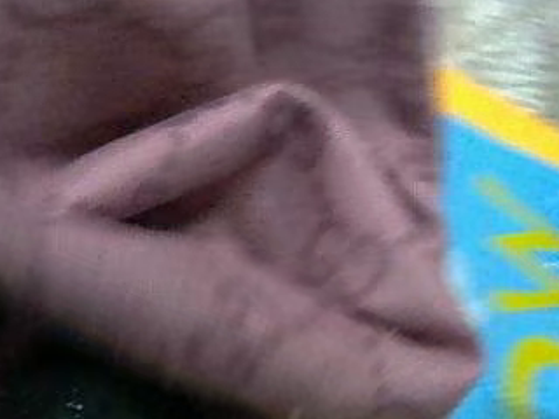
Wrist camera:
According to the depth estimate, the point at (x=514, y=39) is 19.8 centimetres from the camera.
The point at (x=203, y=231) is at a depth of 8.5 centimetres.
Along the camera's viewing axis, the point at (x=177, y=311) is 7.1 centimetres out.
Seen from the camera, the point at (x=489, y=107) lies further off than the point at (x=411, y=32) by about 5.5 centimetres.
